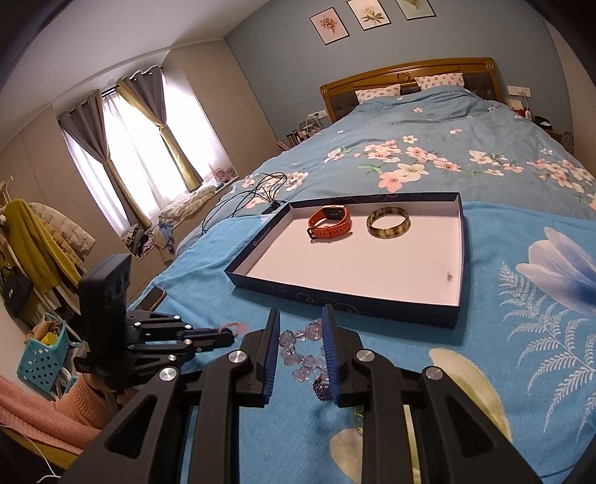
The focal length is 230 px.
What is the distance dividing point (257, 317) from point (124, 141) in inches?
105.12

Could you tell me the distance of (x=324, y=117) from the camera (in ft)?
7.272

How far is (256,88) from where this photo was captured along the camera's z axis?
233.3 cm

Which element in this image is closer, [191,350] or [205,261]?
[191,350]

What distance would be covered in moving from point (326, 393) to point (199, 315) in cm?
23.2

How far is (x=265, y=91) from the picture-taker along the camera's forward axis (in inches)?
91.55

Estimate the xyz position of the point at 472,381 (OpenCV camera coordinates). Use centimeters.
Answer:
(13.0, 9.2, 11.6)

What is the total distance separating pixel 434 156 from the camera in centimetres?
60.1

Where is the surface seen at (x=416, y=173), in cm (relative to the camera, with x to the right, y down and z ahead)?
(29.8, -21.5, 49.9)

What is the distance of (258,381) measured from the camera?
70mm

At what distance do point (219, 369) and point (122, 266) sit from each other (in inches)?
7.12

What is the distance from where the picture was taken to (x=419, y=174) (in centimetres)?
49.1

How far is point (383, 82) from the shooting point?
1.524 m

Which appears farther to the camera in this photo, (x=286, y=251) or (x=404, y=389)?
(x=286, y=251)

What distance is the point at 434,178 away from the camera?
0.464 m

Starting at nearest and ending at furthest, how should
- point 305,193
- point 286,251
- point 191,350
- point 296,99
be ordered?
point 191,350 < point 286,251 < point 305,193 < point 296,99

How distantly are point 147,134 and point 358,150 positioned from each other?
96.22 inches
